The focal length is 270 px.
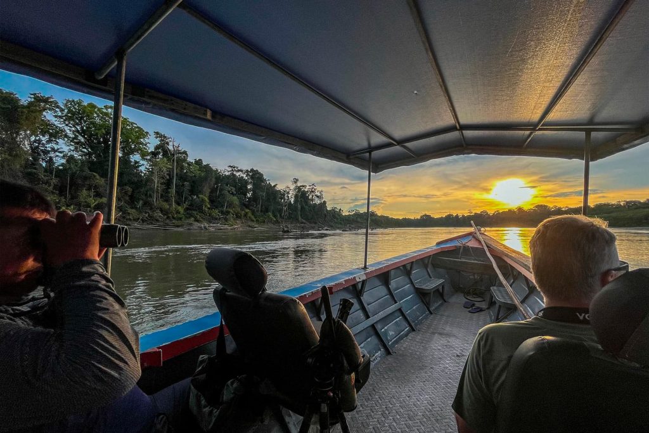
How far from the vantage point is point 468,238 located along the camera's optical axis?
6.41m

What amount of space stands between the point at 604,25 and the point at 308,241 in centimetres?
2898

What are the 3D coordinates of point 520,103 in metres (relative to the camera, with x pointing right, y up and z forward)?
(1.44, 0.83, 2.01)

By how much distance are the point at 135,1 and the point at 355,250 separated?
24535 millimetres

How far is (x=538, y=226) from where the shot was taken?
3.26 feet

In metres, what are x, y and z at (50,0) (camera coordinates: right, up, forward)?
(-1.06, 0.83, 1.05)

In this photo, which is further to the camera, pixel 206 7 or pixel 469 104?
pixel 469 104

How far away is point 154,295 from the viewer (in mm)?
9195

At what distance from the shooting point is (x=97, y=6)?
1105mm

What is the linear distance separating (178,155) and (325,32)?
27.1 m

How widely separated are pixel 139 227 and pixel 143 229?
2.34 m

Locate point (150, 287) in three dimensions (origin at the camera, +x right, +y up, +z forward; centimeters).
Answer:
(-651, -266, 1022)

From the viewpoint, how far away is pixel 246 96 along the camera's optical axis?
1921mm

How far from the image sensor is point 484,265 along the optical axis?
4.70 m

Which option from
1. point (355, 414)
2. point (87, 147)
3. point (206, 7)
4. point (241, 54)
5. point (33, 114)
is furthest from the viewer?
point (87, 147)

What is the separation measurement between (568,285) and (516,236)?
4735cm

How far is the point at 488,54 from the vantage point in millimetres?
1450

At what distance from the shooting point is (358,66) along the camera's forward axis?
5.32 feet

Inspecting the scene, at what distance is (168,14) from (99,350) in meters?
1.30

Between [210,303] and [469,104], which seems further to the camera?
[210,303]

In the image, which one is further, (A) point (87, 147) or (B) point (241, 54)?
(A) point (87, 147)

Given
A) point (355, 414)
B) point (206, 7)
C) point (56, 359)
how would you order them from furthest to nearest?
point (355, 414), point (206, 7), point (56, 359)

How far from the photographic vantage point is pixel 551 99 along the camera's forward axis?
1.90m
